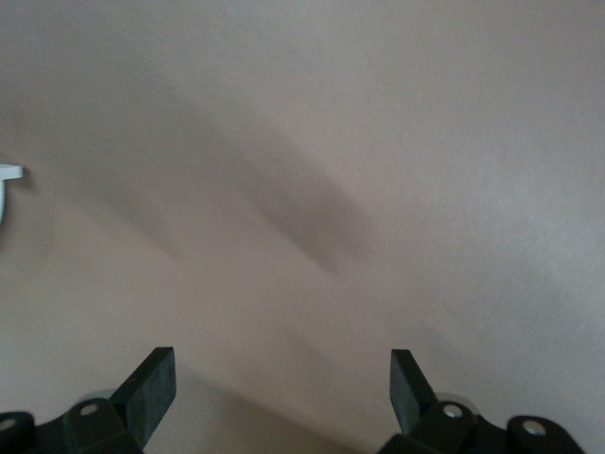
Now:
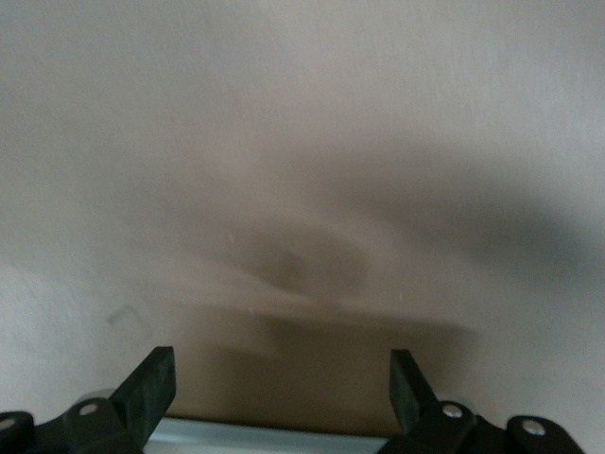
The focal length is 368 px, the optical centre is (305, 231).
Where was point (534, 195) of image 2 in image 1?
out of view
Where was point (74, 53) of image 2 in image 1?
[257, 359]
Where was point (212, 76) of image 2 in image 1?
[329, 395]
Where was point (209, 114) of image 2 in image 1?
[318, 409]
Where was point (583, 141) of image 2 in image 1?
out of view
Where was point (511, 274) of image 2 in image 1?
out of view
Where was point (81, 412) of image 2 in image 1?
on the gripper
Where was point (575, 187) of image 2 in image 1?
out of view
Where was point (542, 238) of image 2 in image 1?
out of view
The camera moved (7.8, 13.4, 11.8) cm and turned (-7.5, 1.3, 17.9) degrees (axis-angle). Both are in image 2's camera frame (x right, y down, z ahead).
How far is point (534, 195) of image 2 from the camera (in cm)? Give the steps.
In image 1: out of view, so can't triangulate
Depth: about 17.1 cm
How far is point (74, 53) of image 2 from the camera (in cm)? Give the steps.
In image 1: (257, 359)
Lens distortion: small
Corrected for the turn = (257, 359) rotated by (7.5, -1.3, -17.9) degrees = (284, 317)
Disparity in y = 317 - 53 = 264 px
Pixels from centre = 317 - 231 = 86 px
Depth = (focal length * move down - pixels from centre * move ahead) / disparity = (368 * 13.4 - 86 * 11.8) / 264 = (4931.2 - 1014.8) / 264 = 3916.4 / 264 = 14.8 cm
